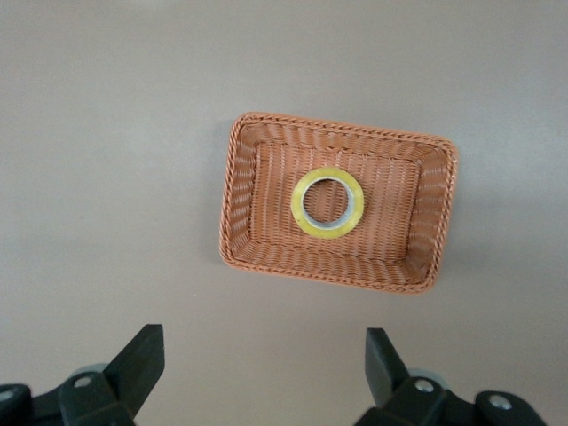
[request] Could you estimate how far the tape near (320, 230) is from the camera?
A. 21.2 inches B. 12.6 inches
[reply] A
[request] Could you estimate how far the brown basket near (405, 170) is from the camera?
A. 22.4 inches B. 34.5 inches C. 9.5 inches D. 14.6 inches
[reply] A
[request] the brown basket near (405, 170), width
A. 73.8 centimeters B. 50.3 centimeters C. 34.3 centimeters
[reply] C
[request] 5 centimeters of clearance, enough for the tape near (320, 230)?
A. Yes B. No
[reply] B
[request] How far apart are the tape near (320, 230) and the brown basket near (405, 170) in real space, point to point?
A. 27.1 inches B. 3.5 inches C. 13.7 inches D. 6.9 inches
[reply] D
